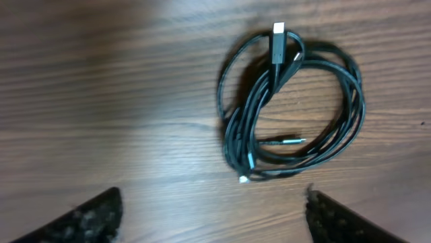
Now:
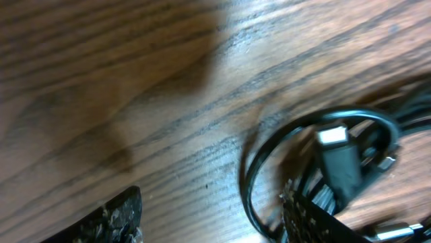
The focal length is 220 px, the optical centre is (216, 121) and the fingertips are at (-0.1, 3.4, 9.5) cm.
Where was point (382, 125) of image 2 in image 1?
[298, 42]
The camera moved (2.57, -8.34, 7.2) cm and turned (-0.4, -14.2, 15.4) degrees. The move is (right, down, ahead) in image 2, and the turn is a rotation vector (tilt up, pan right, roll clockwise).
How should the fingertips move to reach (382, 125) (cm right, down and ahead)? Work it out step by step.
Match in image 1: (298, 42)
Lens distortion: small
Corrected for the turn = (298, 42) rotated by (0.4, 14.2, -15.4) degrees = (339, 1)
Disparity in y = 1 - 125 = -124 px
Pixels from centre = 1 - 121 = -120 px
Depth = (focal length * move down - pixels from centre * move ahead) / disparity = (220 * (-8.34) - (-120) * 7.2) / (-124) = (-1834.8 - (-864)) / (-124) = -970.8 / (-124) = 7.8 cm
Right of the camera = (x - centre x) * depth / focal length = (382 - 216) * 7.8 / 220 = 5.9 cm
Down from the camera = (y - centre y) * depth / focal length = (125 - 121) * 7.8 / 220 = 0.1 cm
Offset = (right, down, depth) - fingertips = (5.9, 0.1, 7.8) - (-0.1, 3.4, 9.5) = (6.0, -3.3, -1.7) cm
Between the fingers? no
